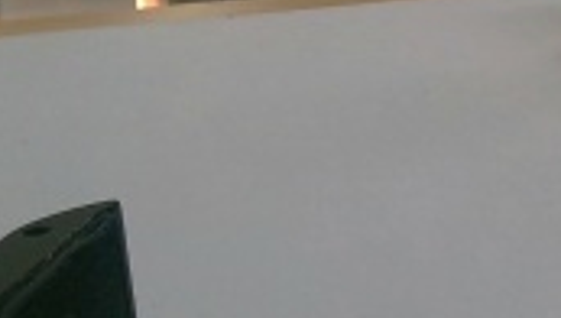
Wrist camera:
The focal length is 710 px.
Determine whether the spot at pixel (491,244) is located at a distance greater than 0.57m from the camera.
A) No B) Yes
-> A) No
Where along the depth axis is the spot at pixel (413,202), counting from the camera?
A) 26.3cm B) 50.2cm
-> A) 26.3cm
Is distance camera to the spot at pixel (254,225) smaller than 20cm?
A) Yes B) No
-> B) No
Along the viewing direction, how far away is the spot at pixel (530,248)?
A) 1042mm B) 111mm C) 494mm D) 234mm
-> D) 234mm
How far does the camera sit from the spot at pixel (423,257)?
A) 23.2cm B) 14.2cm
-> A) 23.2cm
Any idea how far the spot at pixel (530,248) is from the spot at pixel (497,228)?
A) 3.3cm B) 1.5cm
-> B) 1.5cm
